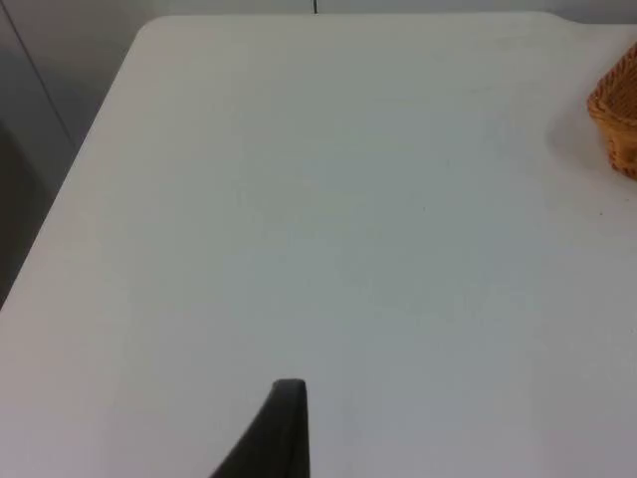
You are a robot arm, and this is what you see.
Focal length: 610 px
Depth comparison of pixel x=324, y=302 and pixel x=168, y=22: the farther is pixel x=168, y=22.
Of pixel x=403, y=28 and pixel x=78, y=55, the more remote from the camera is pixel x=78, y=55.
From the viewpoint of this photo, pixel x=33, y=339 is 48 cm away.
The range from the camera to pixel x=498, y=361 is 44 cm.
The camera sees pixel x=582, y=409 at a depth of 41 cm.
